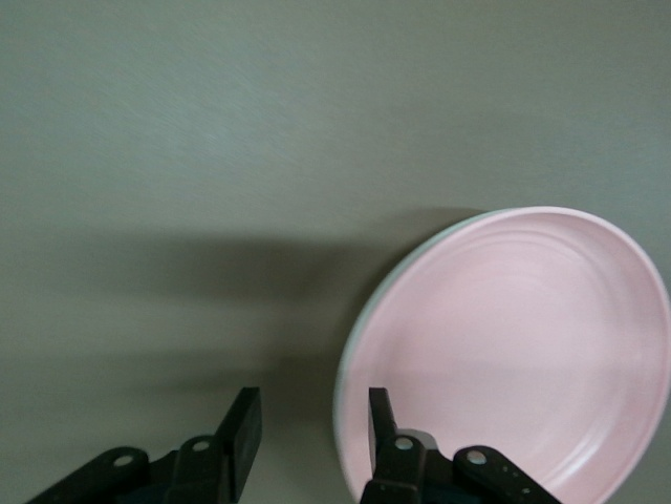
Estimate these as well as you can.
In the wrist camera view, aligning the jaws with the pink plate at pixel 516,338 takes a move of 11.3cm to the right and 0.9cm up.
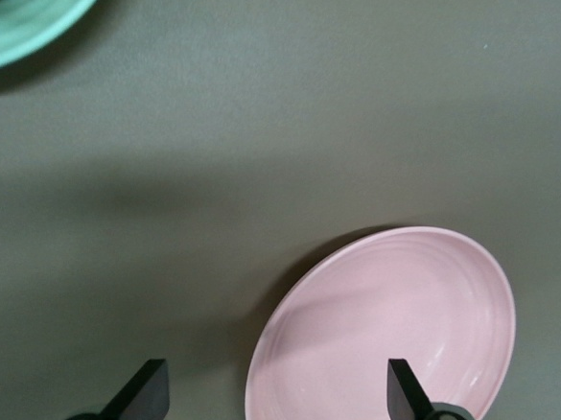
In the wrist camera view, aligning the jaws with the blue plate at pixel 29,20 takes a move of 9.7cm to the left and 14.5cm up.
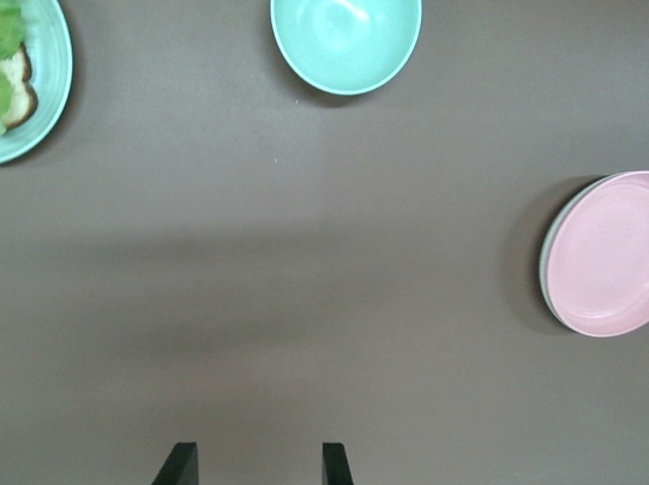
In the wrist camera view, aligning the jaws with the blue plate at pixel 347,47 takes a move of 6.6cm to the right and 27.2cm up.
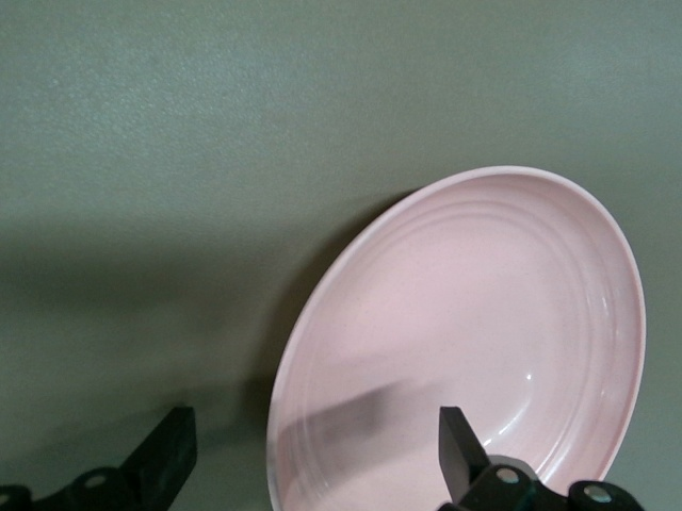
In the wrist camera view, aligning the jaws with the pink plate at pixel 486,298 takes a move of 7.7cm to the right and 4.1cm up.
